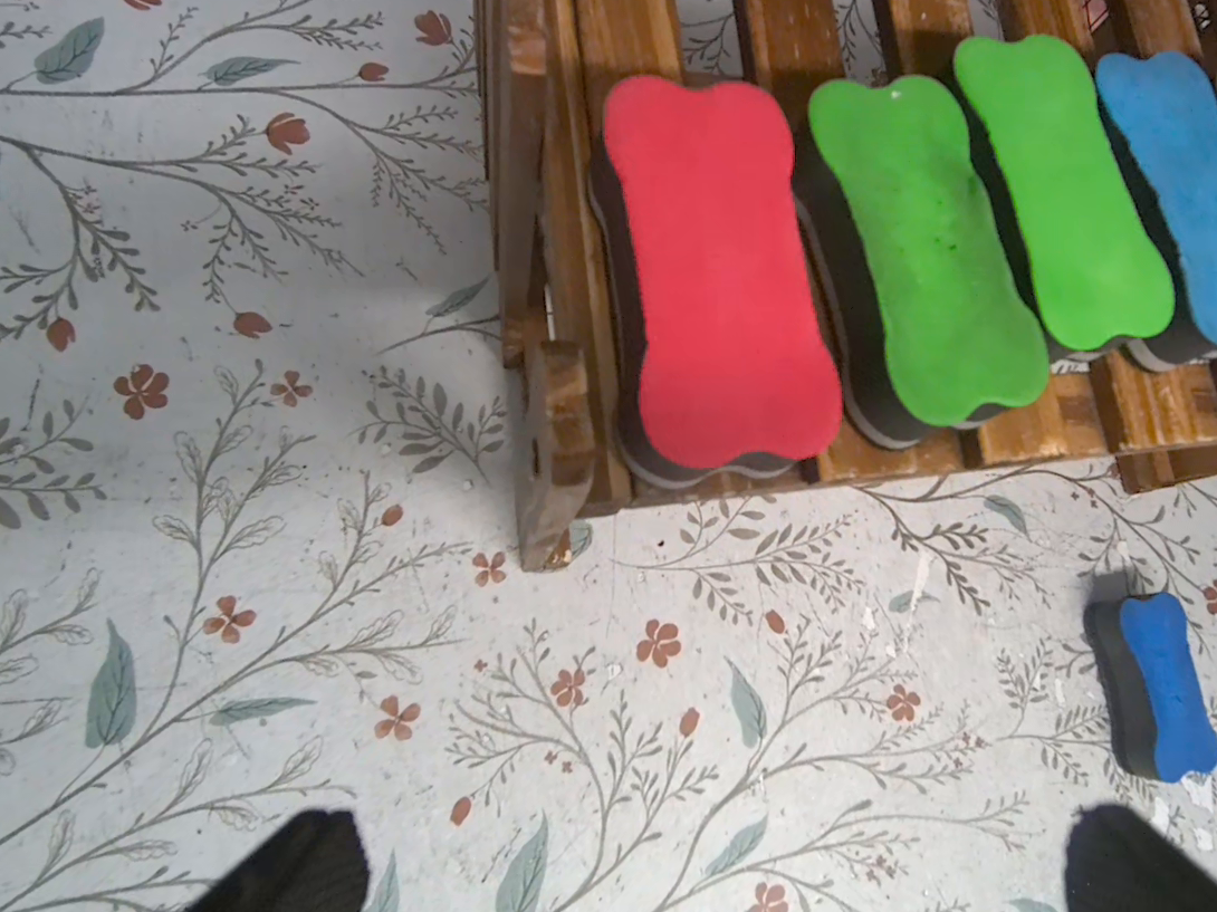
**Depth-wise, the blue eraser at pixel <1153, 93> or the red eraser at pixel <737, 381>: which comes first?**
red eraser

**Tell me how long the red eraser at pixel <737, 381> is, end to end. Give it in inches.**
2.6

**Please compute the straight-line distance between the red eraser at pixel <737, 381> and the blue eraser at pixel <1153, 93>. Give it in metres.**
0.131

